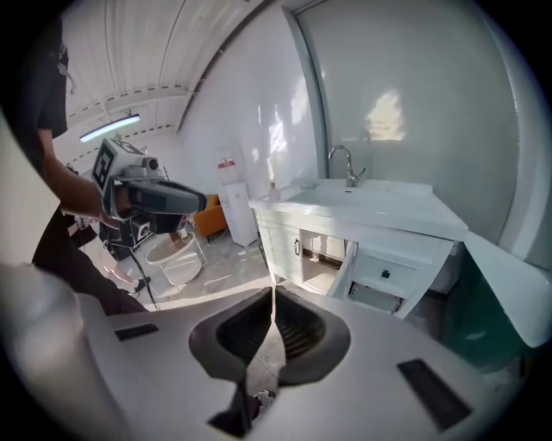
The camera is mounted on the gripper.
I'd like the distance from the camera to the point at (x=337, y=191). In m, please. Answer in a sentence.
The point at (x=337, y=191) sits about 0.74 m away.
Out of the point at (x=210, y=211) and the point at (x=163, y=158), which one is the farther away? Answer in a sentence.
The point at (x=163, y=158) lies farther out.
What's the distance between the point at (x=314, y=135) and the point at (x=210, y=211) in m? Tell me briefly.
roughly 1.74 m
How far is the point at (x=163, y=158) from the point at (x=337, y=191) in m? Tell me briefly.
4.42 m
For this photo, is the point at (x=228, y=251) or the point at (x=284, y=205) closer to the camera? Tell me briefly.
Looks like the point at (x=284, y=205).
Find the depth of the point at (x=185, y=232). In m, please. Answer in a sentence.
Its depth is about 1.28 m.
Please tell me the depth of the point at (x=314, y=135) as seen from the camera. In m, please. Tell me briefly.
Somewhere near 0.80 m.
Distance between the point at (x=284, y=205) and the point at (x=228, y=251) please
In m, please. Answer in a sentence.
That's roughly 1.37 m.
